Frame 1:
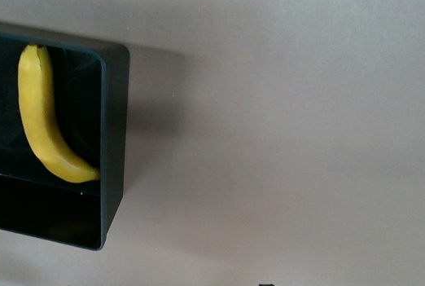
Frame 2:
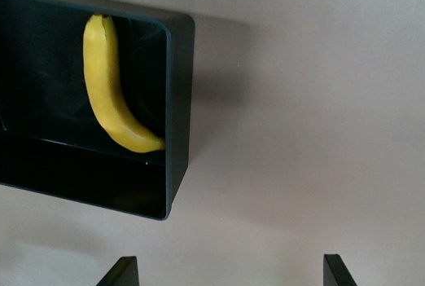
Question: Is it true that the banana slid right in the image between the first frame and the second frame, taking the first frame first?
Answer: yes

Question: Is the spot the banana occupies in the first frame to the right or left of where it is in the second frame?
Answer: left

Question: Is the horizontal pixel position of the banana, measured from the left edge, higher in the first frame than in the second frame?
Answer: no

